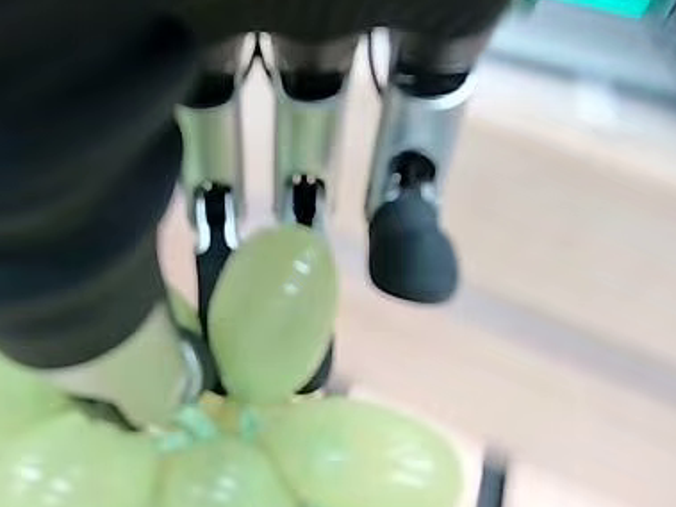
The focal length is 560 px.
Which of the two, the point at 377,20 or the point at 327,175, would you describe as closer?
the point at 377,20

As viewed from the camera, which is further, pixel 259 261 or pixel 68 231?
pixel 259 261

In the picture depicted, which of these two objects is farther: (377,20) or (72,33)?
(377,20)

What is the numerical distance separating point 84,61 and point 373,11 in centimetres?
3.7

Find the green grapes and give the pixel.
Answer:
(268, 498)

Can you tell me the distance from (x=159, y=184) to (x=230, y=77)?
0.068 meters

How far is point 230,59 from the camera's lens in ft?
0.394

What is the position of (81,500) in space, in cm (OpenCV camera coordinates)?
(-5.3, 5.2, 10.6)

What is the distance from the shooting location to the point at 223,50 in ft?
0.380

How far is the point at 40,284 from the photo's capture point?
57 millimetres

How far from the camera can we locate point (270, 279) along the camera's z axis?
0.396ft

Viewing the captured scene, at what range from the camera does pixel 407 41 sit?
10.7 cm

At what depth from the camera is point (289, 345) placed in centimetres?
12.2

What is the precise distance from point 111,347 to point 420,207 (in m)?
0.080

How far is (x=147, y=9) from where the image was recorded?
0.052 meters

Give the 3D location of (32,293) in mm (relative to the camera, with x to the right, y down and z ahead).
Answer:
(-33, 4, 57)

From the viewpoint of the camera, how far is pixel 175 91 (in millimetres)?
59
